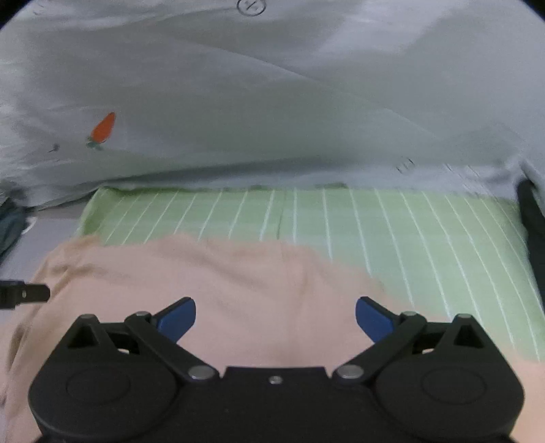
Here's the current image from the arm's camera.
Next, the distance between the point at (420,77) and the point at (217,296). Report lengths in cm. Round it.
33
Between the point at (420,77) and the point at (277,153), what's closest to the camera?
point at (420,77)
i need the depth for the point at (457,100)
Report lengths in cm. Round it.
23
